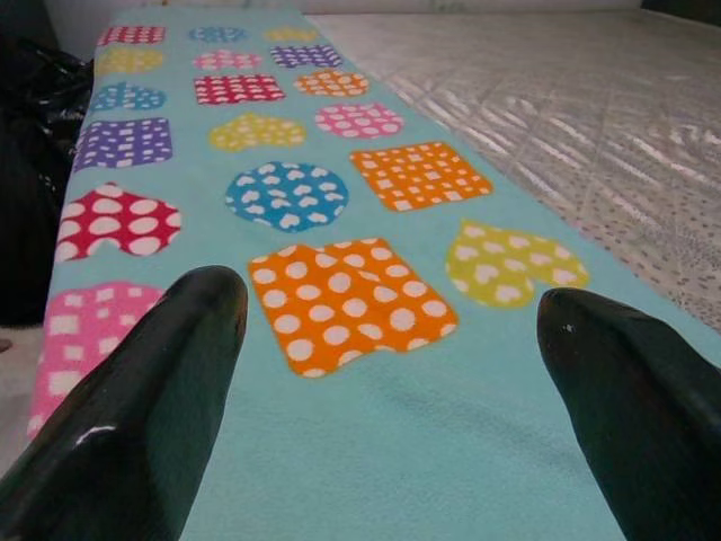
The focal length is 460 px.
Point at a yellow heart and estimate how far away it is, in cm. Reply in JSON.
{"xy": [491, 262], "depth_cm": 41.6}
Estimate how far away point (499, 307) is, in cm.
37.1
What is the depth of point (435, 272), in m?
0.401
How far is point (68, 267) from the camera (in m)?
0.371
